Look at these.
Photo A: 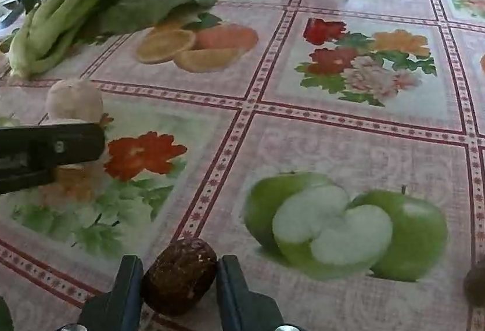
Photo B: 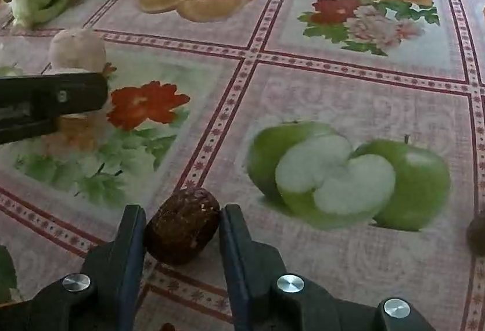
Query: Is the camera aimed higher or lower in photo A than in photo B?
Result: higher
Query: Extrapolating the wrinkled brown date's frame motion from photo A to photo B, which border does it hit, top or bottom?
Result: top
